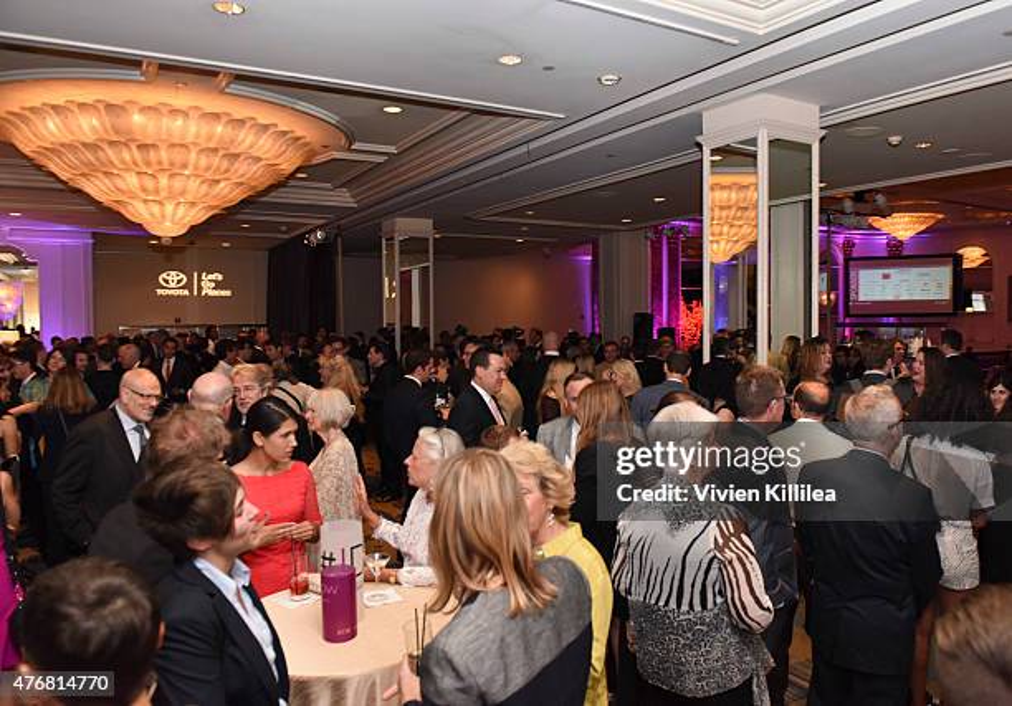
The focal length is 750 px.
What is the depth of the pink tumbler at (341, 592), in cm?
227.5
